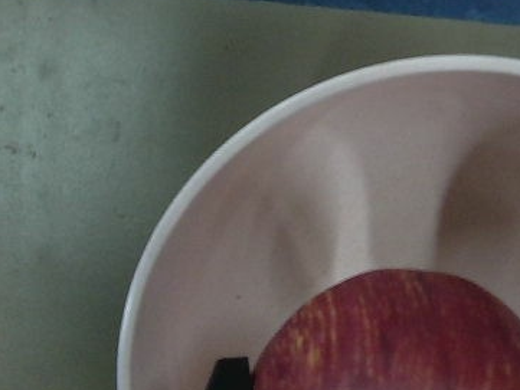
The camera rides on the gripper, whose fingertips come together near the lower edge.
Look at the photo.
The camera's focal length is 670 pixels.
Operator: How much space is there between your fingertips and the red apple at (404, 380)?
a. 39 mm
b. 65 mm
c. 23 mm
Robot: a
